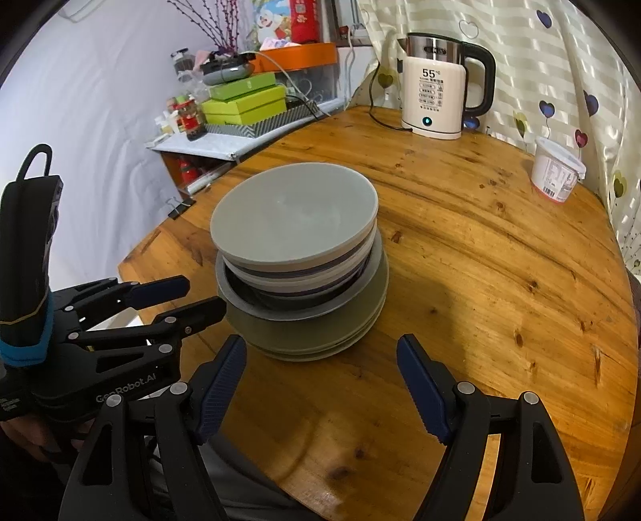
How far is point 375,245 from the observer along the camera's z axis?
0.18 m

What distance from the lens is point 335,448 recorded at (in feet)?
0.48

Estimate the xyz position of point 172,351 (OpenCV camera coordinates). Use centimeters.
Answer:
(-6.9, 3.7, 9.6)

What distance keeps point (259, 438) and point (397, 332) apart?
0.14m

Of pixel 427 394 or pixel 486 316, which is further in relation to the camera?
pixel 486 316

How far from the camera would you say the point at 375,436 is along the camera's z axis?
0.15 metres

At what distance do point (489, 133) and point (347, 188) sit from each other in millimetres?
594

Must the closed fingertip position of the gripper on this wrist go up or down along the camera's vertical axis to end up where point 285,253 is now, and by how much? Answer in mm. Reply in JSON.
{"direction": "up", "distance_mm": 47}

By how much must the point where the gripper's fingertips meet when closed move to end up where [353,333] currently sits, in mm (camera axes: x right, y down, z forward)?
(23, 7, 42)

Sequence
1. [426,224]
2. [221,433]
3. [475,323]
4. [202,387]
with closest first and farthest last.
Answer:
[202,387] < [221,433] < [475,323] < [426,224]

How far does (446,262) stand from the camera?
23.4 centimetres

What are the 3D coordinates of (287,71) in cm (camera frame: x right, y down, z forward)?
(-9.4, -57.9, 53.4)

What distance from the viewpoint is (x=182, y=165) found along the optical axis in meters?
0.91

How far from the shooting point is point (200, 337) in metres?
0.22

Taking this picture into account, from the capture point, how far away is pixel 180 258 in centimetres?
29.1

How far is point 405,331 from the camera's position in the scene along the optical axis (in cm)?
19.7

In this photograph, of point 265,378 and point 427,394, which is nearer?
point 427,394

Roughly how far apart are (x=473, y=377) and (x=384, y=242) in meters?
0.17

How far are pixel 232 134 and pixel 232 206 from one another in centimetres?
55.0

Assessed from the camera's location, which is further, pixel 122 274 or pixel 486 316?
pixel 122 274

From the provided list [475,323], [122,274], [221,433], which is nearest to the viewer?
[221,433]

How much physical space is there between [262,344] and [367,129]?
19.86 inches

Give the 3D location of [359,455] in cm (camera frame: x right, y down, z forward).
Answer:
(2.9, 13.2, 14.0)

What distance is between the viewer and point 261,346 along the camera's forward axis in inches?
6.79

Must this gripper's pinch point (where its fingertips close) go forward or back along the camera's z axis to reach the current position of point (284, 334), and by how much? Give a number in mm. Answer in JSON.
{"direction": "forward", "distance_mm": 39}

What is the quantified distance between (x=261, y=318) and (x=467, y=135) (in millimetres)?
614

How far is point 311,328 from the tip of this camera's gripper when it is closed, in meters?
0.04
